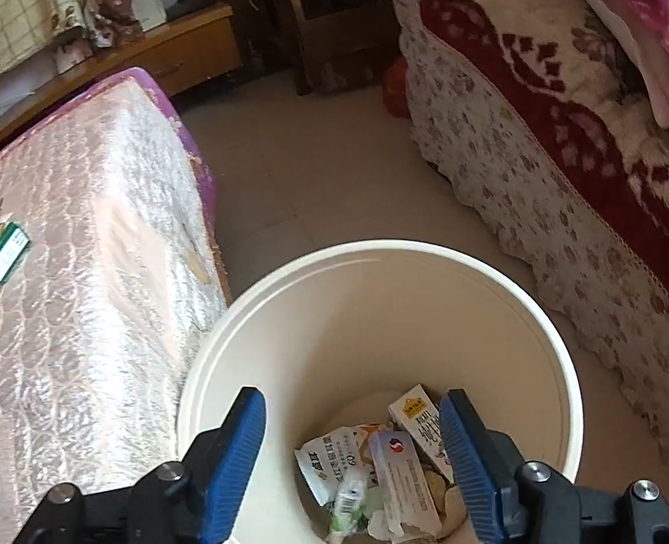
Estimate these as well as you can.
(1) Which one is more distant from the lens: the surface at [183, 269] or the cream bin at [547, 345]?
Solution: The surface at [183, 269]
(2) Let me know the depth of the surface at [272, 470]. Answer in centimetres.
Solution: Approximately 33.6 cm
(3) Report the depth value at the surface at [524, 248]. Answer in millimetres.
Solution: Approximately 630 mm
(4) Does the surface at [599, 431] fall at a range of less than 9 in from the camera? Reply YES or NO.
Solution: NO
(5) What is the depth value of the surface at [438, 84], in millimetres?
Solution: Approximately 662 mm
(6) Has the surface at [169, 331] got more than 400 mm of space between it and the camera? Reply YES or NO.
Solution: NO
